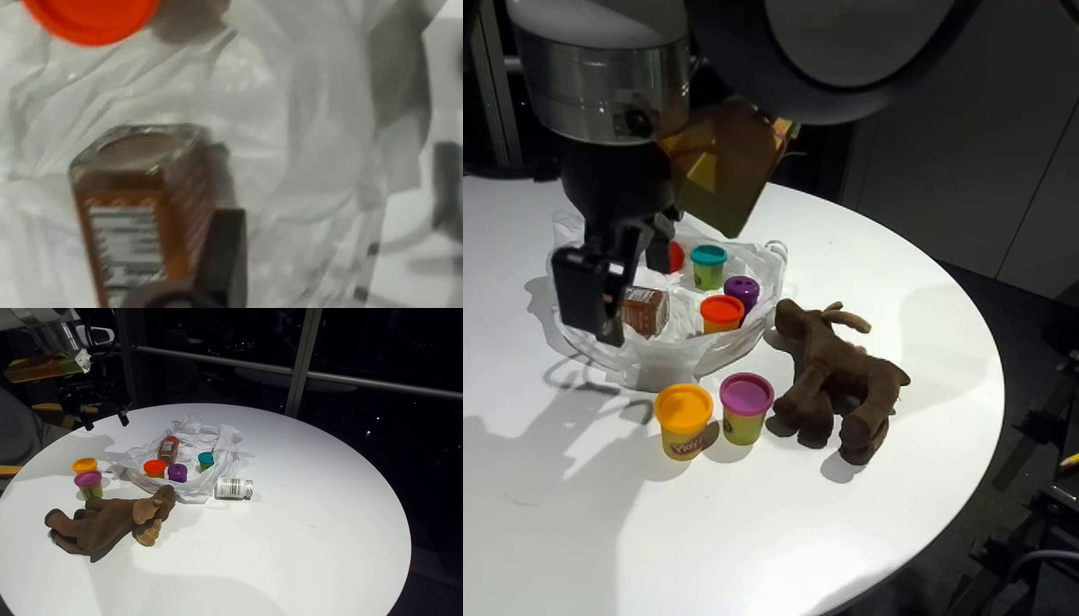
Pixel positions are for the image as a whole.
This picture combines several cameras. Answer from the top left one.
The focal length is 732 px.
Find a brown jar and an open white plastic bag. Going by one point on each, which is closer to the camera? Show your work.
Brown jar: pixel (129, 240), depth ~ 27.8 cm
Open white plastic bag: pixel (323, 41), depth ~ 22.5 cm
Compare the depths: 22.5 < 27.8
Closer: open white plastic bag
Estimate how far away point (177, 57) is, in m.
0.29
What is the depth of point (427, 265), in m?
0.31
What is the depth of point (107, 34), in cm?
23.6
